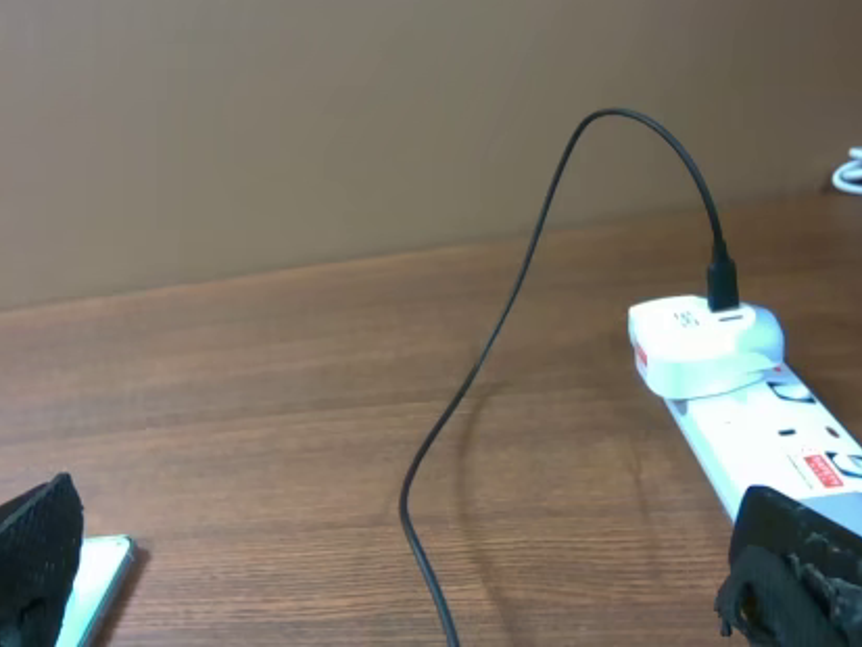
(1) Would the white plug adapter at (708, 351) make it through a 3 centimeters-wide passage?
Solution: No
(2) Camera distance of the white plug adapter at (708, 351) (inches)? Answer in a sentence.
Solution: The white plug adapter at (708, 351) sits 12.9 inches from the camera.
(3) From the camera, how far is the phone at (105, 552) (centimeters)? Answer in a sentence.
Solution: The range from the camera to the phone at (105, 552) is 34.7 centimeters.
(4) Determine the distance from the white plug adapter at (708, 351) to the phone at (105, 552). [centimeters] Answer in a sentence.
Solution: The straight-line distance between the white plug adapter at (708, 351) and the phone at (105, 552) is 32.1 centimeters.
